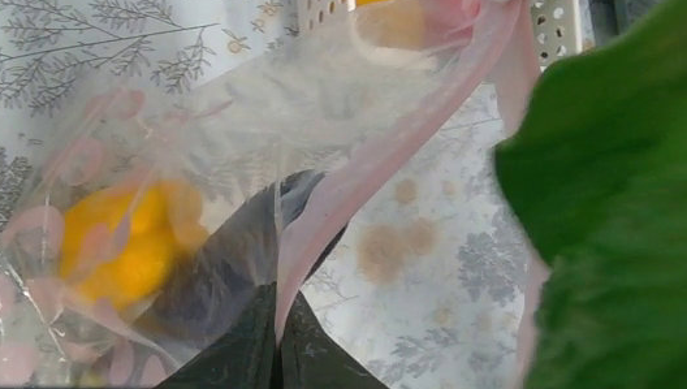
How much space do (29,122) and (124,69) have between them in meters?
0.07

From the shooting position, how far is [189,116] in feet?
1.18

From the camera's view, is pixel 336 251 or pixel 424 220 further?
pixel 424 220

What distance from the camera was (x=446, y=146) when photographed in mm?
484

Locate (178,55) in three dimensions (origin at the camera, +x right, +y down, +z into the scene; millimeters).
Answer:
(-111, -93, 370)

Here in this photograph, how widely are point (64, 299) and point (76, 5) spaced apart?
0.595ft

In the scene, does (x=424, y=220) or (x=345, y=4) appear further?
(x=424, y=220)

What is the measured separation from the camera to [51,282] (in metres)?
0.31

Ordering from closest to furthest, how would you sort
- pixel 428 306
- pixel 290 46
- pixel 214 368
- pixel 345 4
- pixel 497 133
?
pixel 214 368 < pixel 345 4 < pixel 290 46 < pixel 428 306 < pixel 497 133

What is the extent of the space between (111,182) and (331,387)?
0.922ft

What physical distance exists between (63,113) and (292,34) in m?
0.17

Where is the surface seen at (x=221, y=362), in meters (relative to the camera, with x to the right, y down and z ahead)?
(-0.020, 0.028, 0.089)

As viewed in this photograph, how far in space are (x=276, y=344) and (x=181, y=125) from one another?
28.0 cm

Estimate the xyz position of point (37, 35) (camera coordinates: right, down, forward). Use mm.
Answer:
(-185, -96, 324)

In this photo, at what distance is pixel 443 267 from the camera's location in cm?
47.0

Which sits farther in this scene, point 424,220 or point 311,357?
point 424,220

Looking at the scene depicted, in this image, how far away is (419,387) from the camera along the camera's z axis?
447 mm

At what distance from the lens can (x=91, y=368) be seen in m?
0.31

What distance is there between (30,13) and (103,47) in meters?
0.04

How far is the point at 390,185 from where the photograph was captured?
451mm

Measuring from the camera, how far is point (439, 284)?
1.530ft

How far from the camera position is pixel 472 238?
490 mm

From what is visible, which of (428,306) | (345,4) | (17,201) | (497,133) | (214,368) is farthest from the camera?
(497,133)
